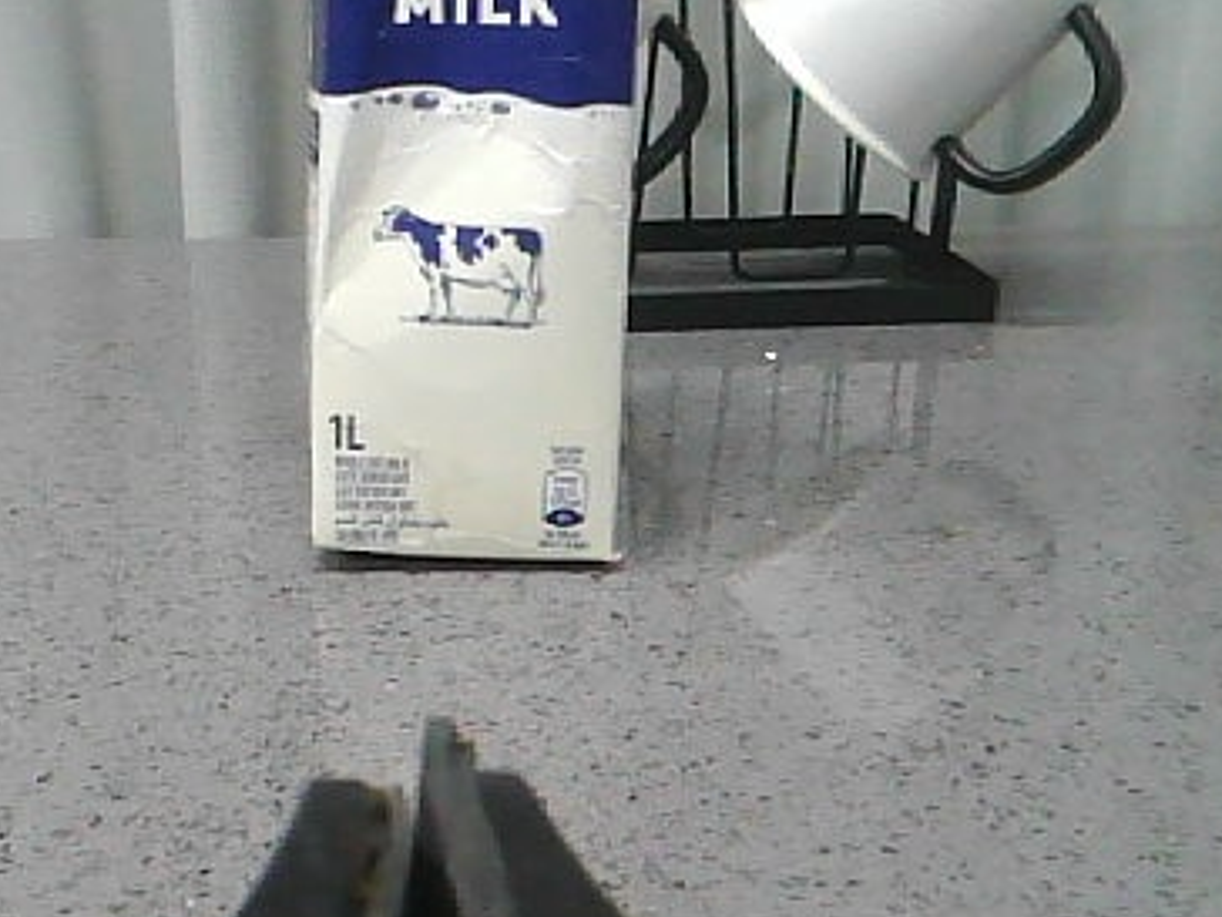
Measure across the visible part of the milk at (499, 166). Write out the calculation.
Physical size ≈ 6.9 cm
Edges: (317, 162), (630, 170)
Apparent size = sqrt((630 - 317)^2 + (170 - 162)^2) = 313 px
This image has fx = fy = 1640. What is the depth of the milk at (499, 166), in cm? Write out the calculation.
Depth = focal length * physical size / apparent size = 1640 * 6.9 / 313 = 36.2 cm
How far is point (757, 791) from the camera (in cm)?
30.6
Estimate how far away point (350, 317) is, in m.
0.378
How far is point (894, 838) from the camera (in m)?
0.290
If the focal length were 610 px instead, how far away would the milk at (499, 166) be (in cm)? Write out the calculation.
Depth = focal length * physical size / apparent size = 610 * 6.9 / 313 = 13.4 cm
